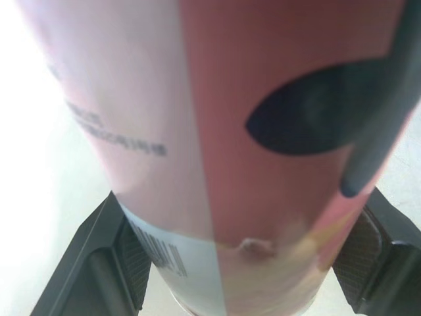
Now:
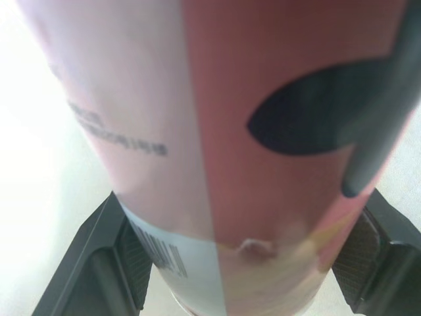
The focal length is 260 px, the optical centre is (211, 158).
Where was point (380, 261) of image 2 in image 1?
on the gripper
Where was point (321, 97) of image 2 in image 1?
on the gripper
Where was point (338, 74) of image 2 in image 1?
on the gripper
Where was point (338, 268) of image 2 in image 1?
on the gripper
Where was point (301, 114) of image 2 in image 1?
on the gripper
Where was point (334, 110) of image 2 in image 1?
on the gripper
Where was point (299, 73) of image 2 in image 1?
on the gripper
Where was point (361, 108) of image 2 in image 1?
on the gripper
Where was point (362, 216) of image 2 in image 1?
on the gripper
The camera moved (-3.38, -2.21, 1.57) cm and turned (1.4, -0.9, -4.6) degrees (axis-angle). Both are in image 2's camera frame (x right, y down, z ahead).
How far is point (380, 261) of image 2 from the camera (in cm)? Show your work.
Match in image 1: it moves with the camera, so can't triangulate
Depth by eye: about 5.8 cm
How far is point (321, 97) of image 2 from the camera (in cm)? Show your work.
Match in image 1: it moves with the camera, so can't triangulate
Depth by eye: about 4.0 cm
